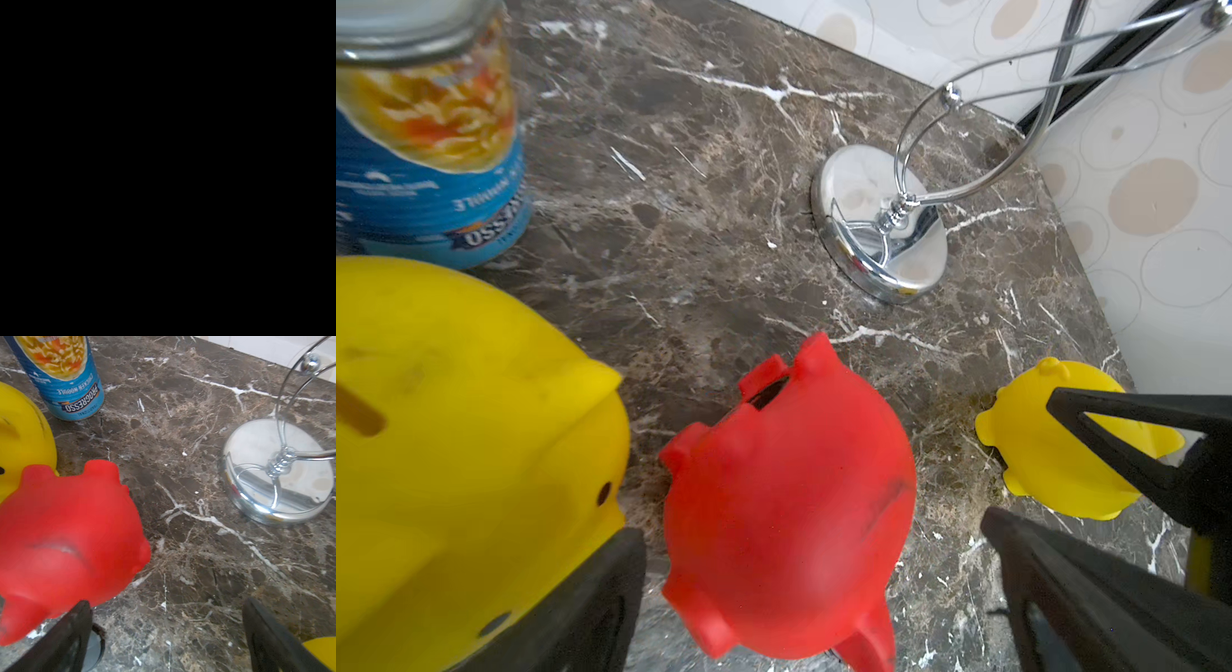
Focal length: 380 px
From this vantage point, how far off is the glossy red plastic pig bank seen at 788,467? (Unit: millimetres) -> 133 mm
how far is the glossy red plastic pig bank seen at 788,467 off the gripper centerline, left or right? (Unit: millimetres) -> Left by 12 mm
